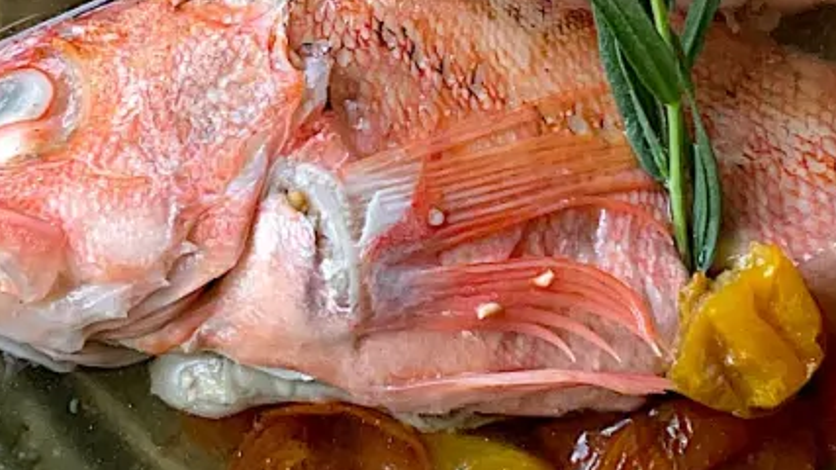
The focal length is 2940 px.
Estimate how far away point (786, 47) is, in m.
0.44
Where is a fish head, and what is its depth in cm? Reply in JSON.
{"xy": [77, 171], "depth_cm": 41.4}
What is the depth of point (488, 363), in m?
0.42
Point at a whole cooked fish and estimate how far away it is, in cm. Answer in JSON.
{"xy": [453, 179], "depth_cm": 41.6}
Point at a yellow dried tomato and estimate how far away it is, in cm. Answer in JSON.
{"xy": [748, 335], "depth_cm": 41.7}
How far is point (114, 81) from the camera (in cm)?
41.9
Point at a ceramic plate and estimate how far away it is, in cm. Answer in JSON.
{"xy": [89, 463], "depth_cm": 43.1}
